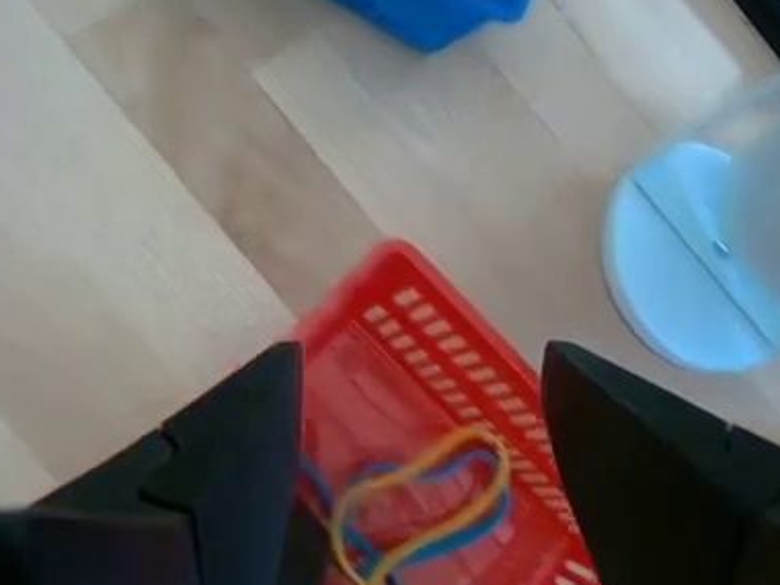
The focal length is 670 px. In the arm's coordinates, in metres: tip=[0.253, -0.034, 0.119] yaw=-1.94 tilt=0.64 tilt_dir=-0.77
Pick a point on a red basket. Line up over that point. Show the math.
Red basket: pixel (403, 333)
Spot straight below the gripper: (289, 392)
Offset right in the picture: about 0.035 m
Offset up in the picture: about 0.020 m
Picture right, in the arm's axes = (cos(yaw), sin(yaw)) = (cos(-1.94), sin(-1.94)) = (-0.361, -0.933)
Picture up, in the arm's axes = (-sin(yaw), cos(yaw)) = (0.933, -0.361)
Move = offset right * picture right + offset up * picture up = 0.035 * (-0.361, -0.933) + 0.020 * (0.933, -0.361) = (0.006, -0.040) m
Goal = tip + move = (0.253, -0.034) + (0.006, -0.040) = (0.259, -0.074) m
Length of the move = sqrt(0.006^2 + (-0.040)^2) = 0.040 m
Lined up before moving (within 0.02 m)? 0.040 >= 0.02, so no
